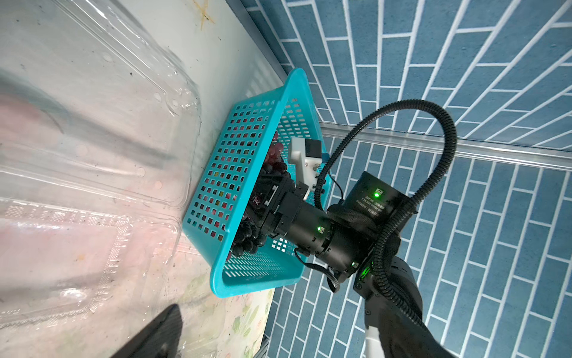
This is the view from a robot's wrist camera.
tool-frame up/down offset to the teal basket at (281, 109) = Up 0.063 m.
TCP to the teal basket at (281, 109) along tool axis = 0.178 m.
